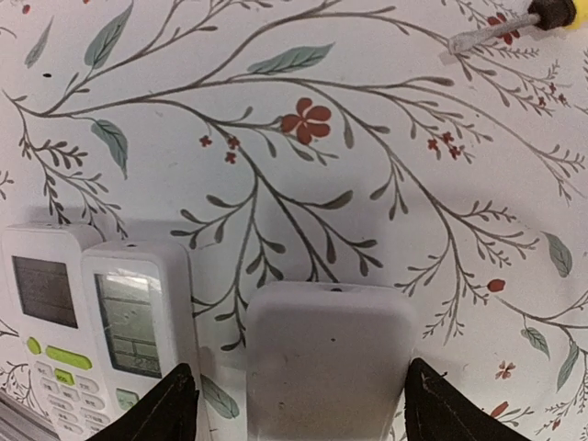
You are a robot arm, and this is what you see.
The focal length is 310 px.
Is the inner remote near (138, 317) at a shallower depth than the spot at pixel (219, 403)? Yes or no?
Yes
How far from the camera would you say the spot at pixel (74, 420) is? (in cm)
10.3 centimetres
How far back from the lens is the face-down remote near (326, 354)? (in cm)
8.7 centimetres
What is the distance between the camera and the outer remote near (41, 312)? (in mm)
95 millimetres
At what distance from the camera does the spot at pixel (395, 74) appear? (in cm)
9.3 centimetres
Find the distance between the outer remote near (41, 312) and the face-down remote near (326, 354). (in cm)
11.3 centimetres
